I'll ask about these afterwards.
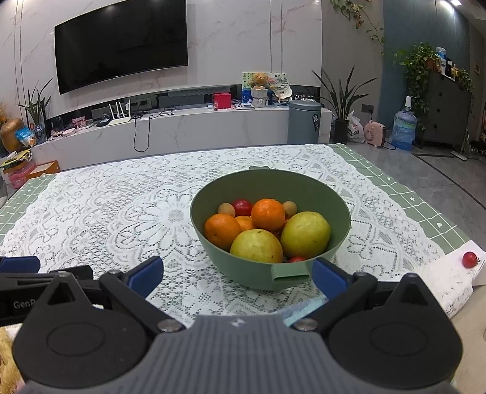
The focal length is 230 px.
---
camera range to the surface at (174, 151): 1.80 m
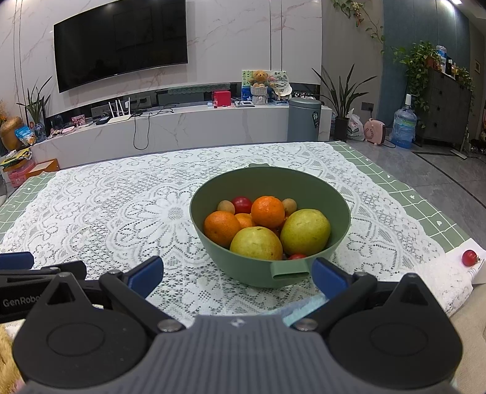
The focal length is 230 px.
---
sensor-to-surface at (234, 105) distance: 1.80 m
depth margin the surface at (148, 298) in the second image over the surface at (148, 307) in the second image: 0.19 m
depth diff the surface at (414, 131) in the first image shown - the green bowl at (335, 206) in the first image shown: 1.58 m
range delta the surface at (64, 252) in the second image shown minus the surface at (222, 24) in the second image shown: -1.23 m
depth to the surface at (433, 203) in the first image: 1.16 m
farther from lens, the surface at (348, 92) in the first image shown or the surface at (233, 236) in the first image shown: the surface at (348, 92) in the first image shown
